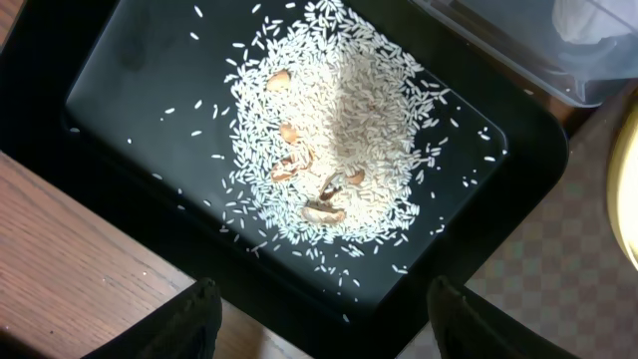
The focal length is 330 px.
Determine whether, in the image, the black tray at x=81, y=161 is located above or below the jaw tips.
above
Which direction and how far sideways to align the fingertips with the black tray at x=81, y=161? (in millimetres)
150 to the left
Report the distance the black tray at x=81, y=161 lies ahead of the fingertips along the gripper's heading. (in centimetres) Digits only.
11
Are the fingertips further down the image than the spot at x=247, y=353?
no
